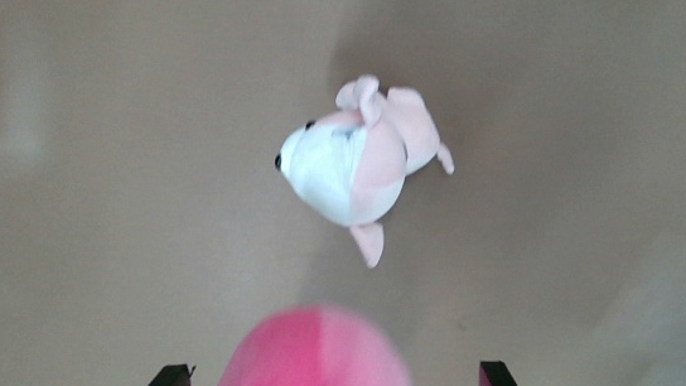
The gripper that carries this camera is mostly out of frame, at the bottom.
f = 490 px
Q1. Are my fingertips within 40 centimeters of the pink toy at (346, 164)? Yes or no?
A1. Yes

